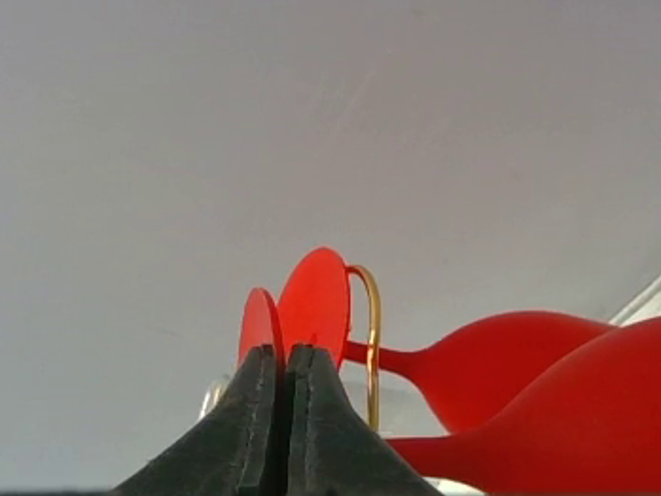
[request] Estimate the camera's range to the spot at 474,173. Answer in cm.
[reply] It's about 50 cm away.
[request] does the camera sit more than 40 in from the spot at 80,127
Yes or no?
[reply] no
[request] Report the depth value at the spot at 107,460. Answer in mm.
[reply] Looks like 696 mm.
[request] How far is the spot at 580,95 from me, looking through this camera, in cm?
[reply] Close to 47 cm.
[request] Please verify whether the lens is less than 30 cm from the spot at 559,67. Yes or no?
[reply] no
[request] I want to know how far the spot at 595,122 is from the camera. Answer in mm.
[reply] Close to 481 mm.
